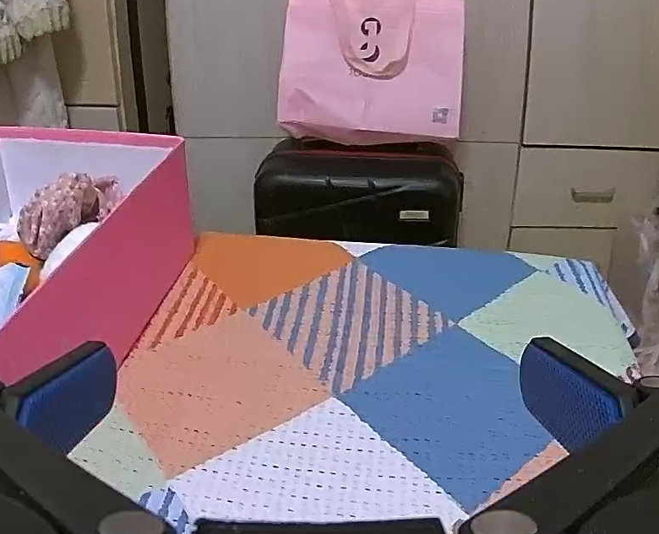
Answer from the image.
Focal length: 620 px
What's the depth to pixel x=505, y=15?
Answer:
~108.3 centimetres
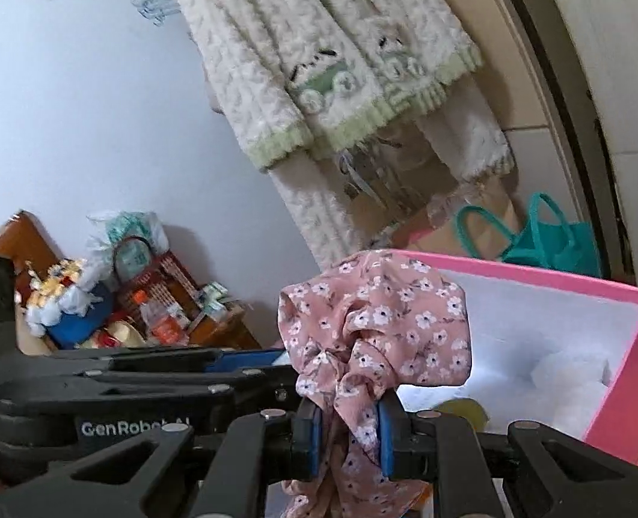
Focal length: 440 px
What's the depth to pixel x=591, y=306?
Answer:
~19.6 centimetres
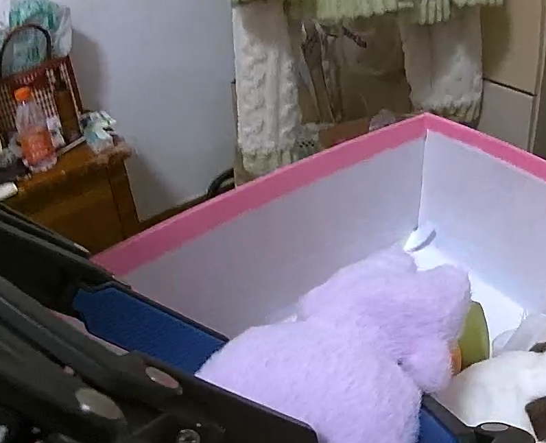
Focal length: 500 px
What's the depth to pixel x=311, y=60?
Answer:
~142.8 centimetres
